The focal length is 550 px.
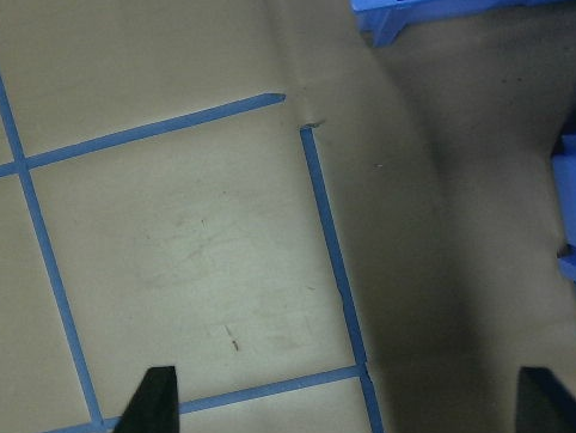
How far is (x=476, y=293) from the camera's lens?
0.46 meters

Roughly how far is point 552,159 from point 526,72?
0.07 m

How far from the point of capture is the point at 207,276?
0.47 metres

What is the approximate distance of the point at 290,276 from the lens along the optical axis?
1.535ft

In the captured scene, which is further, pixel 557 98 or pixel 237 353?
pixel 237 353

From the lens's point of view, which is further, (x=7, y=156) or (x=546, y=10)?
(x=7, y=156)

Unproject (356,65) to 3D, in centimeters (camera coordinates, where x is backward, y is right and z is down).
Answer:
(-43.9, 5.5, -12.1)

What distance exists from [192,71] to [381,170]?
0.17m

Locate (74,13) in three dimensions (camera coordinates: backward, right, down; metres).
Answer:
(-0.451, -0.175, -0.167)

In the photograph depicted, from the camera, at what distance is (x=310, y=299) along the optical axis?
18.47 inches

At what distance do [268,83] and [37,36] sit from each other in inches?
7.72

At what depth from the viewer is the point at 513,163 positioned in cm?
44.1

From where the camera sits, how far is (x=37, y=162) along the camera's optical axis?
47.1 cm

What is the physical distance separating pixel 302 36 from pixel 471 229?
0.680ft

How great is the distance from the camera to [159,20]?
1.465ft

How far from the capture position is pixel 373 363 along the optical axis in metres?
0.47

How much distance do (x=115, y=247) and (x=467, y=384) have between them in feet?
1.05

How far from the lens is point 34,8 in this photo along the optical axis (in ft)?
1.49

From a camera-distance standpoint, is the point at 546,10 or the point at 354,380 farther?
the point at 354,380

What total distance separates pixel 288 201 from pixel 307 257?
0.164ft

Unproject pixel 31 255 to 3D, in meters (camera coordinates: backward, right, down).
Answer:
(-0.483, -0.223, 0.034)
